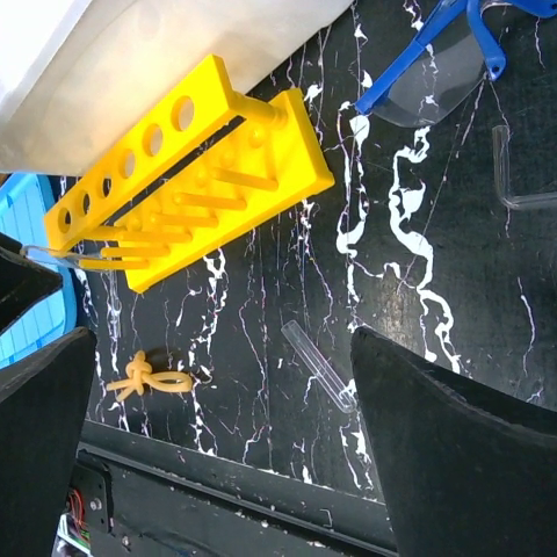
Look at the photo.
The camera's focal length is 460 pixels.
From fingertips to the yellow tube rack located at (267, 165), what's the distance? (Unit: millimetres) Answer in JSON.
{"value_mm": 218}
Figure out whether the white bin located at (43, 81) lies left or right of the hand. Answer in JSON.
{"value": "left"}
